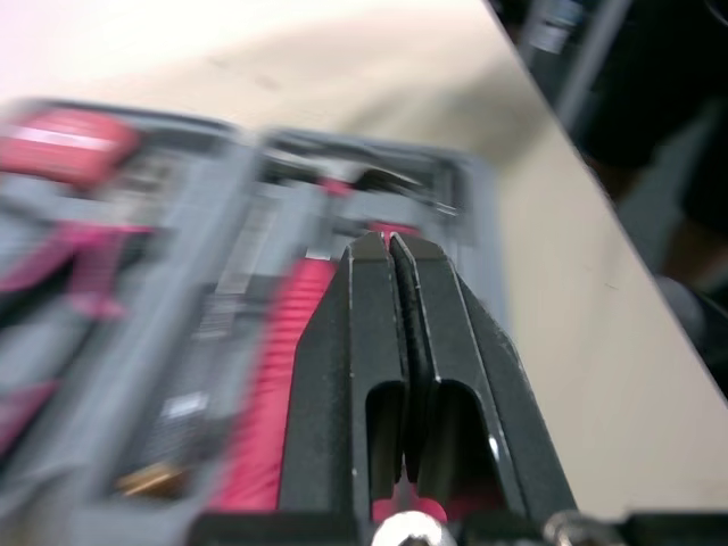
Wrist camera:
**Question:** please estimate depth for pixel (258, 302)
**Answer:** 0.160m

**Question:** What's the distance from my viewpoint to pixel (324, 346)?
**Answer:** 0.063m

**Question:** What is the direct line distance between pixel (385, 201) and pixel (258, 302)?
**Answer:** 0.077m

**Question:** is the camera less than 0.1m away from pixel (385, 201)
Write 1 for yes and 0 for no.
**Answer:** 0

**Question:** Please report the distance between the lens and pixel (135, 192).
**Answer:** 0.194m

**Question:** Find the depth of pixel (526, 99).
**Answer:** 0.342m

